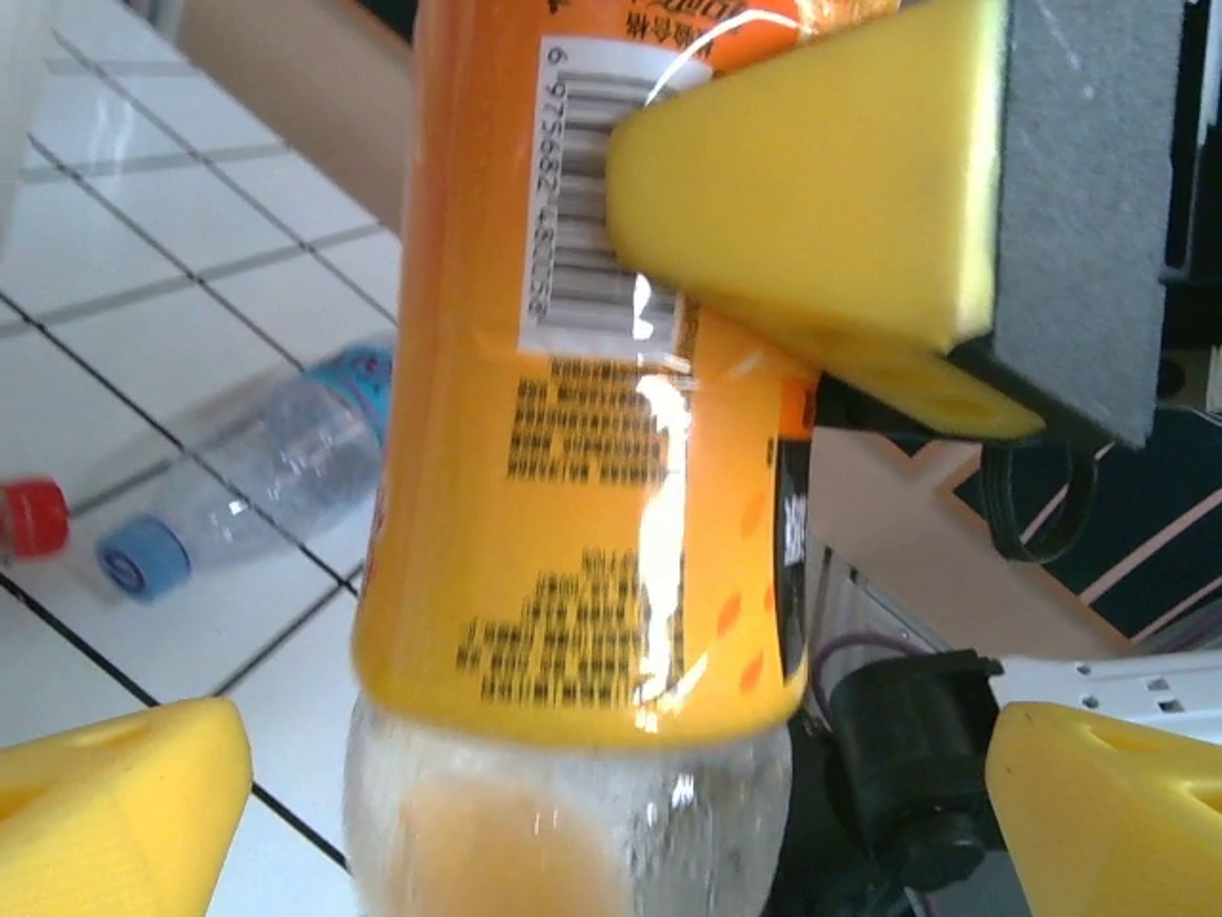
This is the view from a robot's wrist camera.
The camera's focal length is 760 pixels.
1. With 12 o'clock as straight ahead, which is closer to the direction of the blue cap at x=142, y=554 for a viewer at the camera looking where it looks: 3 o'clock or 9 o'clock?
9 o'clock
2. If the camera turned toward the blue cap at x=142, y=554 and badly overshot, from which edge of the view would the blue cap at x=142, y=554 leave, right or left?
right
